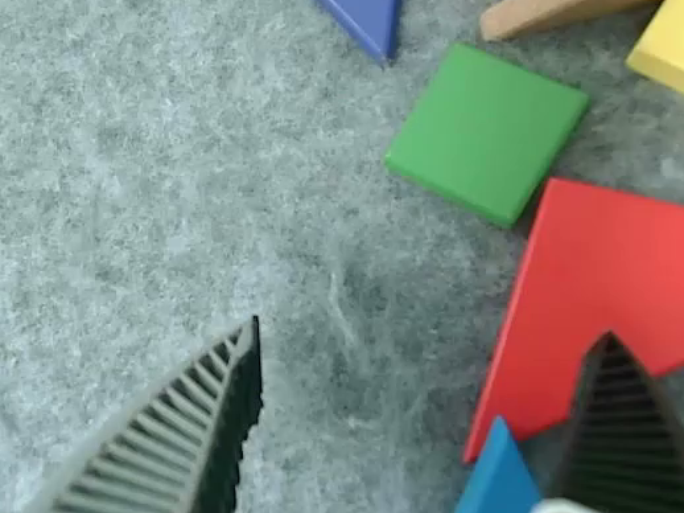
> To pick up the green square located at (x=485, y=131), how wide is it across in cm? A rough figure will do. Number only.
3
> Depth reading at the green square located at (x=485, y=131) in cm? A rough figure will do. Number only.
14
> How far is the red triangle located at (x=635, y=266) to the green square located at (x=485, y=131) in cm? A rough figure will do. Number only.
4
